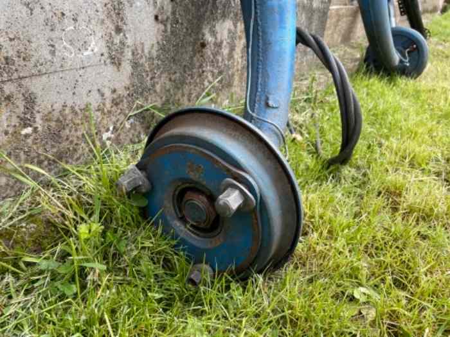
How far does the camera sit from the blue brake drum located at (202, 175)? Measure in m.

about 0.771 m

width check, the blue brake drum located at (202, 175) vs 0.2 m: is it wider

yes

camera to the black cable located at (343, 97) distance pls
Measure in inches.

about 40.0 in

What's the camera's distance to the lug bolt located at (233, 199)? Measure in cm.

about 72.7 cm

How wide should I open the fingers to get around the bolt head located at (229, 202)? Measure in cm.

about 2.6 cm

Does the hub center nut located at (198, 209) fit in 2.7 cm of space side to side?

no

